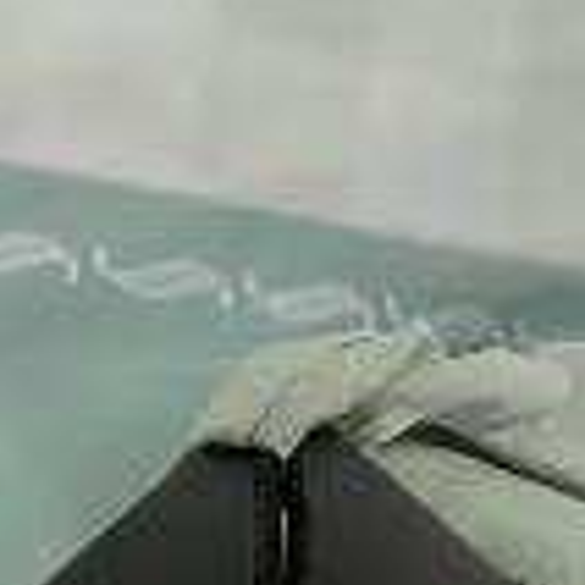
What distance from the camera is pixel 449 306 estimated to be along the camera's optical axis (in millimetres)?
311

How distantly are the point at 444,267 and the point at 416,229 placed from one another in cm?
1.1

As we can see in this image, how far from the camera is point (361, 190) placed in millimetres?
305

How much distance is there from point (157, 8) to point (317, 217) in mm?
59

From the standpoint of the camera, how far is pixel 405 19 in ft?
1.02

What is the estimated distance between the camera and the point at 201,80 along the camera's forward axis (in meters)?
0.29

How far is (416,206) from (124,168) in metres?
0.07

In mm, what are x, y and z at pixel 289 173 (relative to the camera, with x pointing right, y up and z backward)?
(-1, 27, -300)

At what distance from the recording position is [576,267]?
323mm

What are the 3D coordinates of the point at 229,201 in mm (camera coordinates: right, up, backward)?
(-14, 20, -294)

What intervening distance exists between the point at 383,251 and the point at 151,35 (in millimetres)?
72

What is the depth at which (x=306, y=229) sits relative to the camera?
30.0 centimetres

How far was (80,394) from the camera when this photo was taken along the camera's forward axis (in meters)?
0.28

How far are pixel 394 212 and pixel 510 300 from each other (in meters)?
0.04

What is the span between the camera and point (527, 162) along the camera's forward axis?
0.32 m

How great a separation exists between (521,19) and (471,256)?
0.06 m

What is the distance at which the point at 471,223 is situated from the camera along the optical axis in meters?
0.31

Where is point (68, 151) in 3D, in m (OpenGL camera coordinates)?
(-0.048, 0.030, -0.283)
